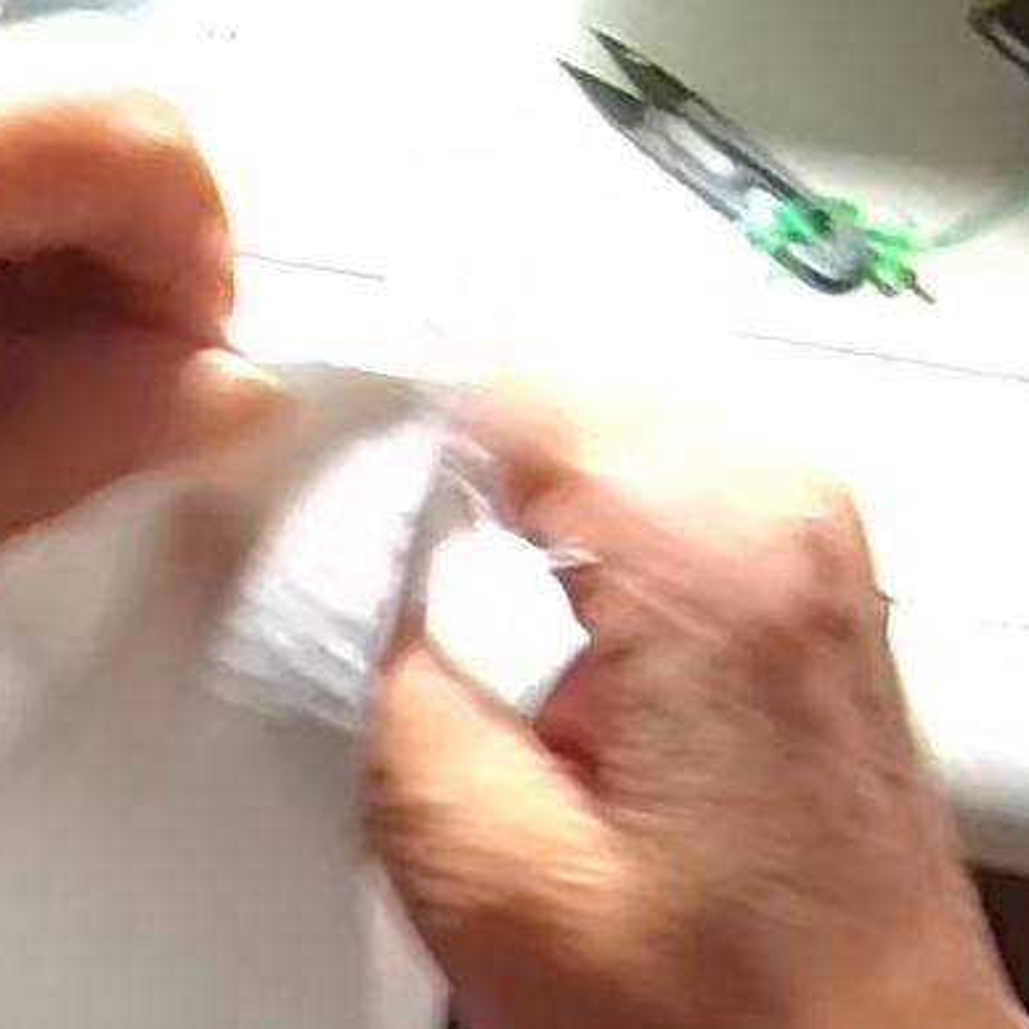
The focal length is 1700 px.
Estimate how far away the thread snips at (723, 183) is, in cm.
43.3
